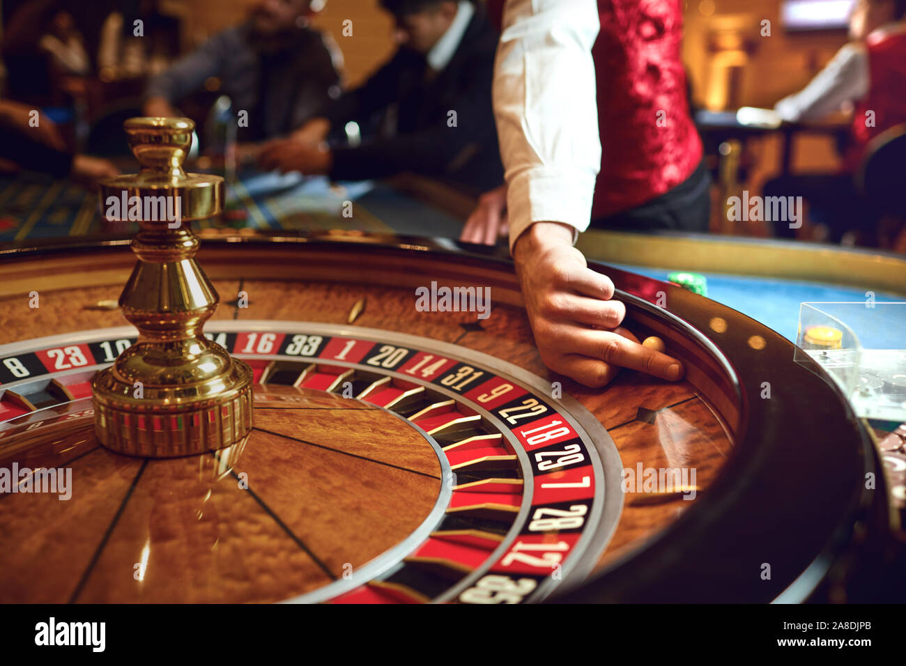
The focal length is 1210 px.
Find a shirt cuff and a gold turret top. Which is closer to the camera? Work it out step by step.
Shirt cuff: at (549, 199), depth: about 134.0 cm
Gold turret top: at (162, 174), depth: about 108.5 cm
Compare the depths: 108.5 < 134.0
Answer: gold turret top
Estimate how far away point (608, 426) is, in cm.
114.0
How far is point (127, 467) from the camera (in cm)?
107.6
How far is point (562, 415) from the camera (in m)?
1.17
